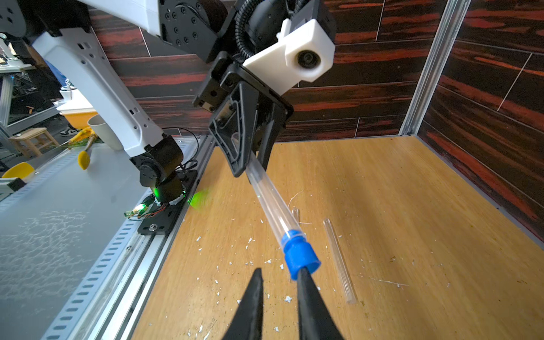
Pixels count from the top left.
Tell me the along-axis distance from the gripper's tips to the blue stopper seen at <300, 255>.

5 mm.

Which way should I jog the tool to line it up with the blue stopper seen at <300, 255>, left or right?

Right.

